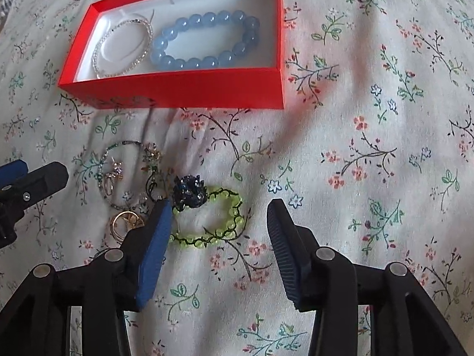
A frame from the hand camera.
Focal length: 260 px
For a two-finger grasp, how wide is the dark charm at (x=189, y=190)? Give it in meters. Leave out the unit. 0.024
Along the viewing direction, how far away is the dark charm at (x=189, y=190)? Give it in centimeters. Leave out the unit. 16.3
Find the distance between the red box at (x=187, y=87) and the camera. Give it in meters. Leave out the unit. 0.167
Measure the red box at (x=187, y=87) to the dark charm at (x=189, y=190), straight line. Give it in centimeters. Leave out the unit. 6.8
